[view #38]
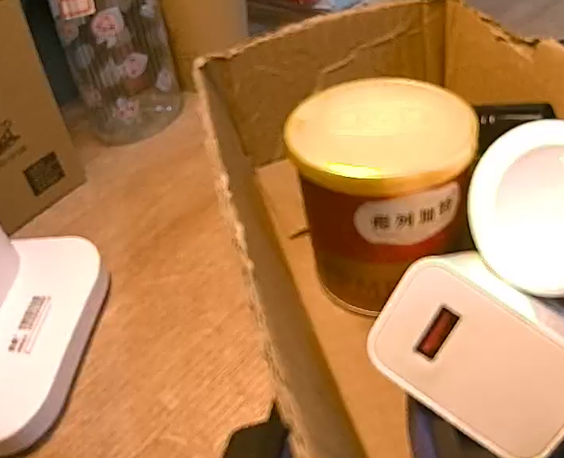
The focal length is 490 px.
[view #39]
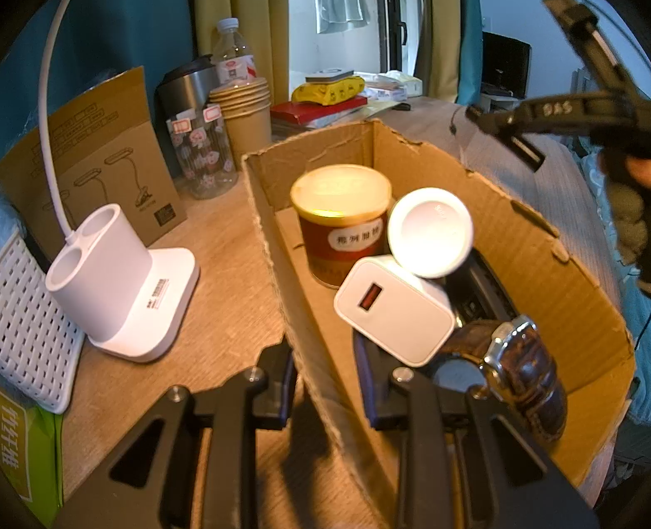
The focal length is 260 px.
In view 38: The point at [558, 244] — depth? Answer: About 8.6 cm.
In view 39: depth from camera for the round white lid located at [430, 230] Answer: About 9.8 cm.
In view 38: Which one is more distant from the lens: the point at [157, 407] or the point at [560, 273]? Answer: The point at [157, 407].
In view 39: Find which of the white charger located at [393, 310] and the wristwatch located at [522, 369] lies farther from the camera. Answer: The white charger.
